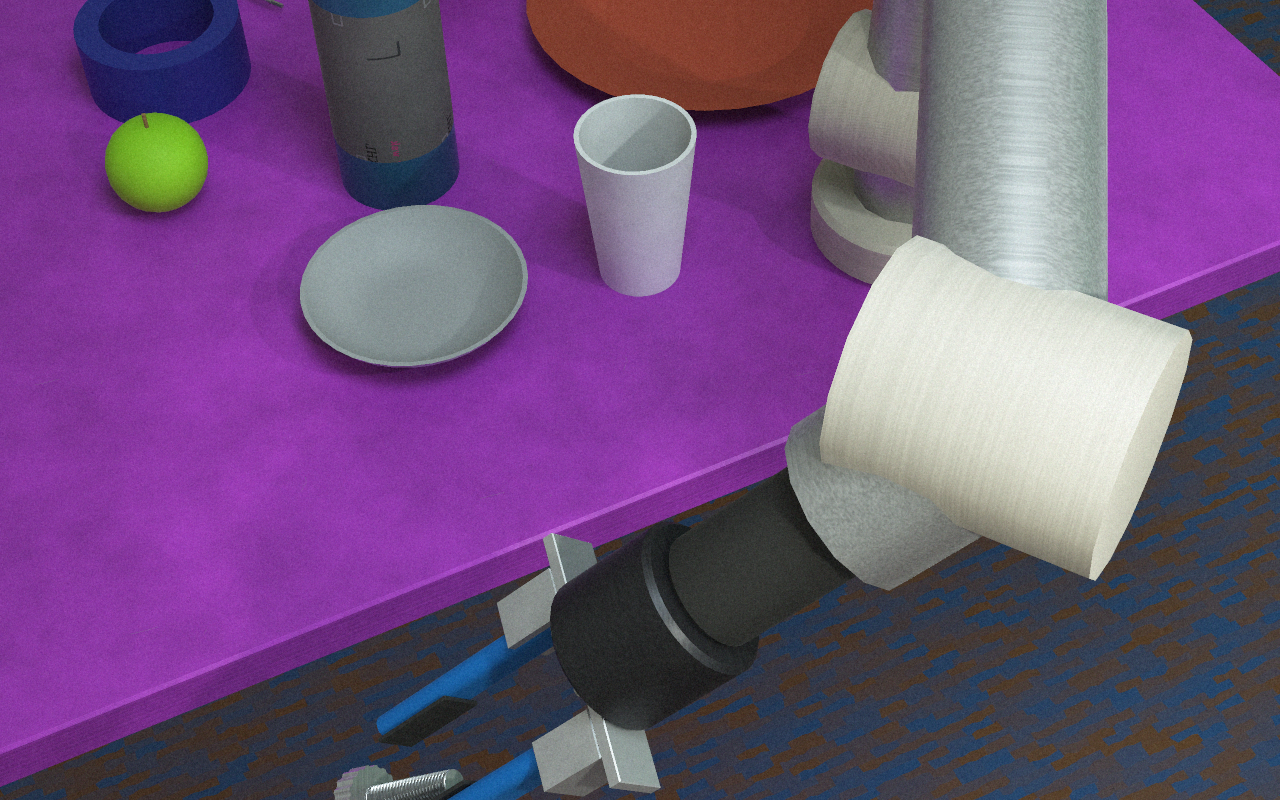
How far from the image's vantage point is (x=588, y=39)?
133.3cm

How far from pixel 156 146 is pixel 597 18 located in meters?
0.33

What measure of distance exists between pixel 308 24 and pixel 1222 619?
1161 mm

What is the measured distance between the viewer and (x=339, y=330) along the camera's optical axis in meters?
1.15

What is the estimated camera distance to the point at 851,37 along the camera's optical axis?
3.671ft

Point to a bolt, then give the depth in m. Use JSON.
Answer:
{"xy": [386, 789], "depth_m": 0.820}

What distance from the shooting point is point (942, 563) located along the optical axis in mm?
2074

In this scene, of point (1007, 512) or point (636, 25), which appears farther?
point (636, 25)

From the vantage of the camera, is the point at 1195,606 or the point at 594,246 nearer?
the point at 594,246

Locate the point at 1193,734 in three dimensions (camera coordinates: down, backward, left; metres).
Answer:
(0.329, -1.926, -0.544)

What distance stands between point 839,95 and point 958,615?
1.02 meters

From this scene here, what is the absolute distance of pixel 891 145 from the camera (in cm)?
111.3

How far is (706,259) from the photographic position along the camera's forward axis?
120.0 centimetres

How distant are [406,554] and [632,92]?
0.38 m

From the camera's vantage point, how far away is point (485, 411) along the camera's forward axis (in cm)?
112.2

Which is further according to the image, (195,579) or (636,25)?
(636,25)

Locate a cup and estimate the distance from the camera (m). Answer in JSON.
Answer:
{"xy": [638, 200], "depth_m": 1.111}

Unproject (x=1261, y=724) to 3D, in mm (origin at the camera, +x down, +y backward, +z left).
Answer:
(320, -1932, -613)

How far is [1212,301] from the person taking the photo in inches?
91.33
